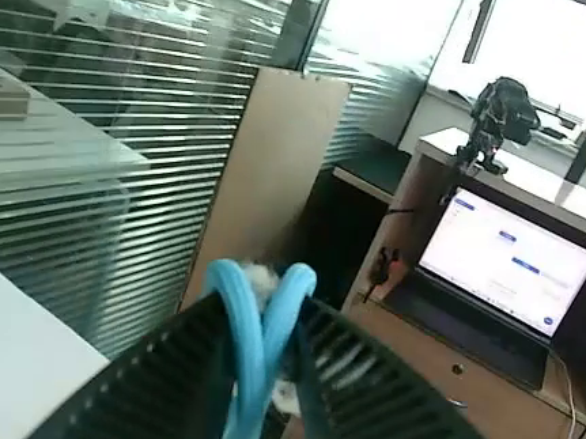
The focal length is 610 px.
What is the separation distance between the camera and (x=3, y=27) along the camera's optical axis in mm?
766

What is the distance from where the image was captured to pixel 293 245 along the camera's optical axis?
1.745m

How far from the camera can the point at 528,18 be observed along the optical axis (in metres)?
2.184

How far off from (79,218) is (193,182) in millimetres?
267

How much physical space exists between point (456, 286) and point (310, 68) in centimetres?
60.9

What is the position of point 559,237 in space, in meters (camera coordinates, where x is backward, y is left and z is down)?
(-1.315, -0.576, 0.038)

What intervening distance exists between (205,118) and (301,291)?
1075 millimetres

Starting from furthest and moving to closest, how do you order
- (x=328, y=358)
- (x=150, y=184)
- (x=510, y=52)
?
(x=510, y=52) → (x=150, y=184) → (x=328, y=358)

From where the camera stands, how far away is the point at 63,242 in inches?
40.35

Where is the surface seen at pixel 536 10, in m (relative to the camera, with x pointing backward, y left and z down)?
(-2.164, -0.871, -0.750)

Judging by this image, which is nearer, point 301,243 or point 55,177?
point 55,177

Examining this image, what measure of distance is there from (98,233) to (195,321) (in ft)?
3.331

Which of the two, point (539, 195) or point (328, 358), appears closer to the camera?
point (328, 358)

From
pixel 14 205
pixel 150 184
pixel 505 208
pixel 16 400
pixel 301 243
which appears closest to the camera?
pixel 16 400

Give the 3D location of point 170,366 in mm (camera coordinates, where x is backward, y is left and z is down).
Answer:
(-106, 21, 25)

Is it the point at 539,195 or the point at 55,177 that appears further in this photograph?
the point at 539,195

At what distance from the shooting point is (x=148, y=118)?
1.042 metres

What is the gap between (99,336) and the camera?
3.963 ft

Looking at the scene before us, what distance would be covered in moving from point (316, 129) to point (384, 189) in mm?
315

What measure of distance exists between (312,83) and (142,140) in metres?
0.491

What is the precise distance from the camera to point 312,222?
5.888ft

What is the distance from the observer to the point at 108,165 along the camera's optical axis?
1019mm

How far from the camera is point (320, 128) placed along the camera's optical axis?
154.3 centimetres
